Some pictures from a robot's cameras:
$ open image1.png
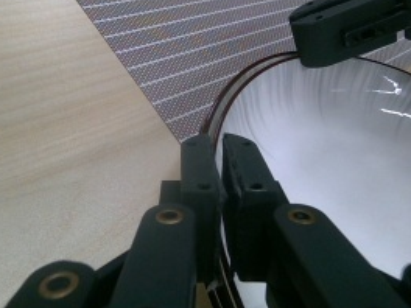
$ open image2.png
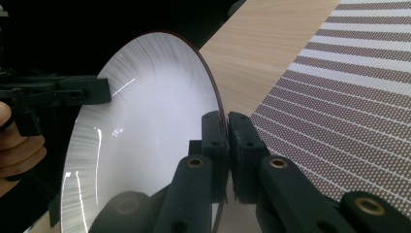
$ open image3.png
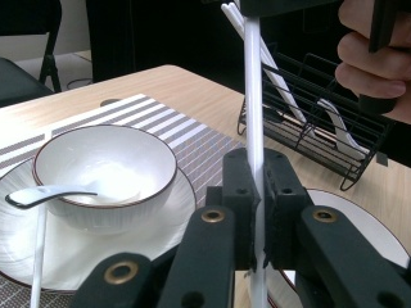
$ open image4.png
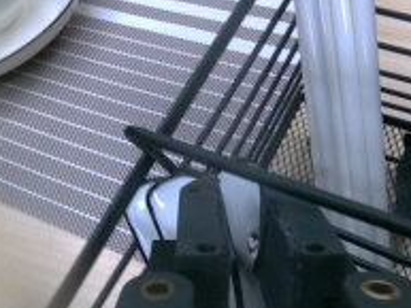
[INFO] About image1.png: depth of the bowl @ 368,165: 19.9 cm
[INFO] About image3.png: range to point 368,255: 5.4 cm
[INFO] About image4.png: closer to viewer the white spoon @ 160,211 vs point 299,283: Point 299,283
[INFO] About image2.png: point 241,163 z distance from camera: 7.7 cm
